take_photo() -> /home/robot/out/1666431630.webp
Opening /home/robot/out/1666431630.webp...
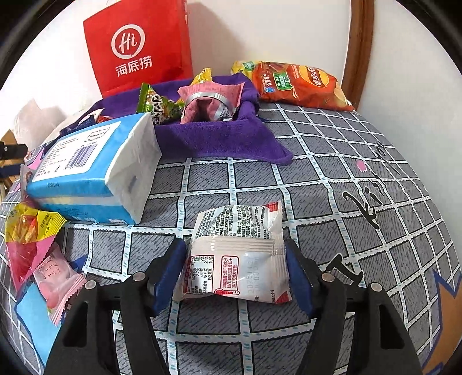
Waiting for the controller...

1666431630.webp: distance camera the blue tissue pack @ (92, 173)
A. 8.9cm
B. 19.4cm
A

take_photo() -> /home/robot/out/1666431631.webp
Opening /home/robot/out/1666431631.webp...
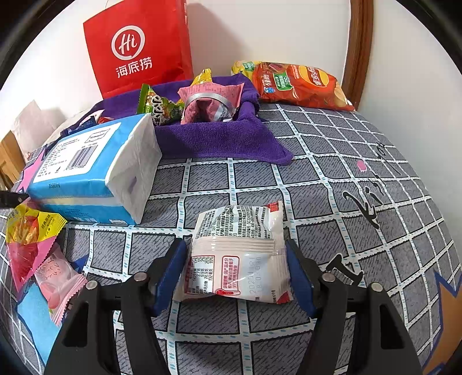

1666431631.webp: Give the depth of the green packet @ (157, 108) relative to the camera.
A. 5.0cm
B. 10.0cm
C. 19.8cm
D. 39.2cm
C

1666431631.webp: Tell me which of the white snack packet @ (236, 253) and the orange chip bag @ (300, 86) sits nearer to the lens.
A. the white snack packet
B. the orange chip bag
A

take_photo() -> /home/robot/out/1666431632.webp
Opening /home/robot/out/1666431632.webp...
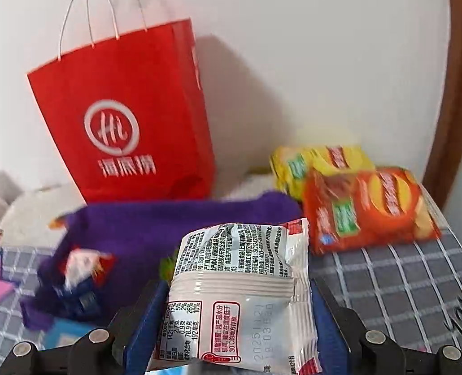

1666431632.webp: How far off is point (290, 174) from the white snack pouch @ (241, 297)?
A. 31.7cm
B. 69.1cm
A

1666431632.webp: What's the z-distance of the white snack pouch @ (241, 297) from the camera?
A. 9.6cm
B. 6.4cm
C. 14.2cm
A

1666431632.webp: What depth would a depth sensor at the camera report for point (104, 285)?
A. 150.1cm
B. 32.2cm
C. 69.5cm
B

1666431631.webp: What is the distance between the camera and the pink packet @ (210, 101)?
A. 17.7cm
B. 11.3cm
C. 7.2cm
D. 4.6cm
A

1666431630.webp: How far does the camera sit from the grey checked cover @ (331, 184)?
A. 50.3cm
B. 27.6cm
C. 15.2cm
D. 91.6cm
C

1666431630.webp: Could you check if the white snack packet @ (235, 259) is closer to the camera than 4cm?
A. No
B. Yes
A

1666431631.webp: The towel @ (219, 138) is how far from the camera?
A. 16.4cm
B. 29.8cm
A

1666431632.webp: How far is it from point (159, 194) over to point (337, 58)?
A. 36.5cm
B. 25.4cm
A

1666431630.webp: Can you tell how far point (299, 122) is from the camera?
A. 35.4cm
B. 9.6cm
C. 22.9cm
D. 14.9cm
C

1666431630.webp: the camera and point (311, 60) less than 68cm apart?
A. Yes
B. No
A

